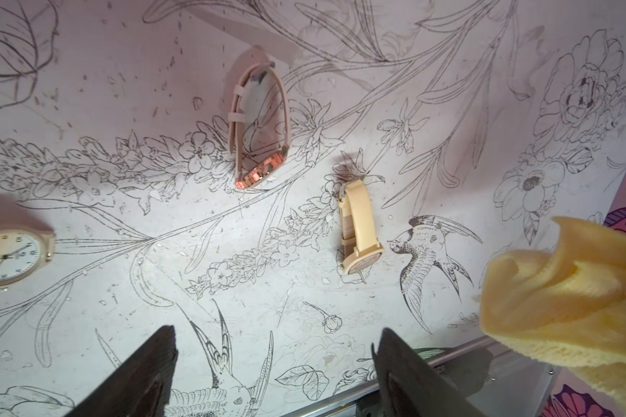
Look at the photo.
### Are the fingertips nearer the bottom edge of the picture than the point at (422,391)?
no

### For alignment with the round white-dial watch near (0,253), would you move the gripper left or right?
left

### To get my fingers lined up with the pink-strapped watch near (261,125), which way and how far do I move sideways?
0.010 metres left

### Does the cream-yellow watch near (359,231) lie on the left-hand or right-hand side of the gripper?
right

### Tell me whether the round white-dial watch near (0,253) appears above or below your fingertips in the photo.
above

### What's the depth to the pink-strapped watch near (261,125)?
0.156 metres

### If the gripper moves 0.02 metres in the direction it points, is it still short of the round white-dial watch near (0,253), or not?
yes

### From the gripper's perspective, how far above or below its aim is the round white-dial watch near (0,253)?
0.011 metres up

